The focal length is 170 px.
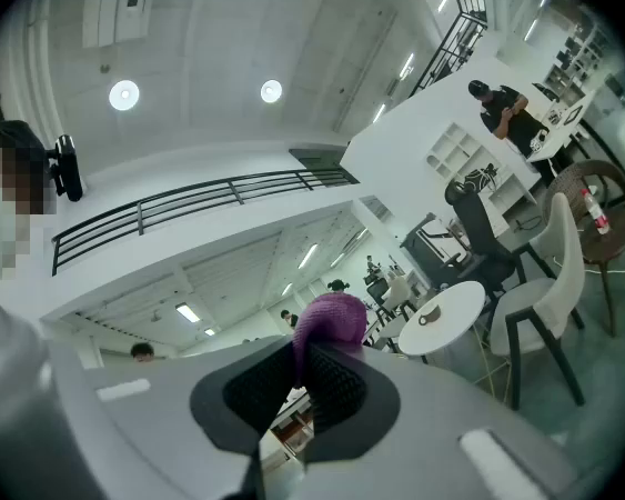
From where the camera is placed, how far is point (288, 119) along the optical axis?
4257mm

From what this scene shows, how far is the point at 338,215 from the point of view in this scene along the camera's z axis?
4151 mm

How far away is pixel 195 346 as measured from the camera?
4317 millimetres

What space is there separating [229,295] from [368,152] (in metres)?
4.774

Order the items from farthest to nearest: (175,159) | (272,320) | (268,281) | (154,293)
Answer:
(272,320) → (268,281) → (175,159) → (154,293)

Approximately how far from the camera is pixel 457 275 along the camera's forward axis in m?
2.086

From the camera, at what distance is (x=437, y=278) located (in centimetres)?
231.8

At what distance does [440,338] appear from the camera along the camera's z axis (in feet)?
1.838

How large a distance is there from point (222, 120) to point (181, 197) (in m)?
2.545

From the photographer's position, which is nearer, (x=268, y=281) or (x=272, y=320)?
(x=268, y=281)

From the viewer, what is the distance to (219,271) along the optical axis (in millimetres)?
2809

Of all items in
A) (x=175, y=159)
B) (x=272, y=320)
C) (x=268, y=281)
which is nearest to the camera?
(x=175, y=159)

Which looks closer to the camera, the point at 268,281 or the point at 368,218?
the point at 368,218

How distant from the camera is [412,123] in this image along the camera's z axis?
2.653m

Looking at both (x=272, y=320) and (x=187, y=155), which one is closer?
(x=187, y=155)

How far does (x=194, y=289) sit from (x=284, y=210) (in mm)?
2226

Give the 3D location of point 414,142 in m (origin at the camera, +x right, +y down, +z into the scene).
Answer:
(2.047, -2.127, 2.792)

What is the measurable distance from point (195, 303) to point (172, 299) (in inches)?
26.58

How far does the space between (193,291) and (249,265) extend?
119.3 cm

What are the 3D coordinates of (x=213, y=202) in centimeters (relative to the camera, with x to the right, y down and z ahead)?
(-151.2, -73.9, 231.7)

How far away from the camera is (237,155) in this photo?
3.270 m

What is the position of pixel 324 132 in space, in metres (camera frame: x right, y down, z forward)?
(0.464, -4.063, 5.225)

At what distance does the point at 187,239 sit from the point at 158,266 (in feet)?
1.501
